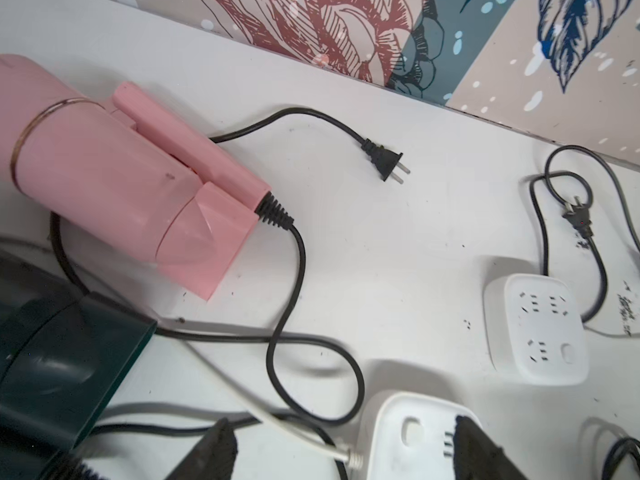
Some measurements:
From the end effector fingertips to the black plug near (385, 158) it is 25 cm.
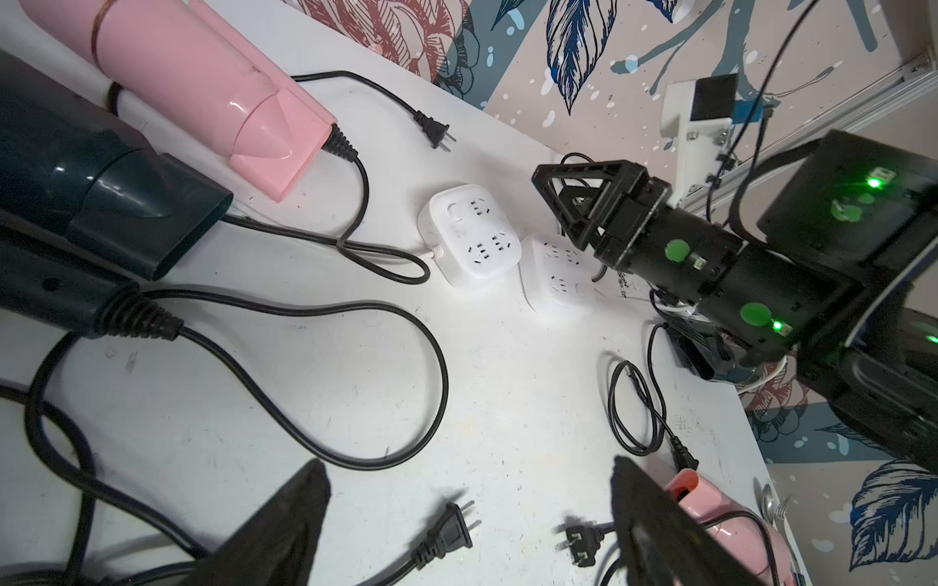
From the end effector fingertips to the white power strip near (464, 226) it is 26 cm.
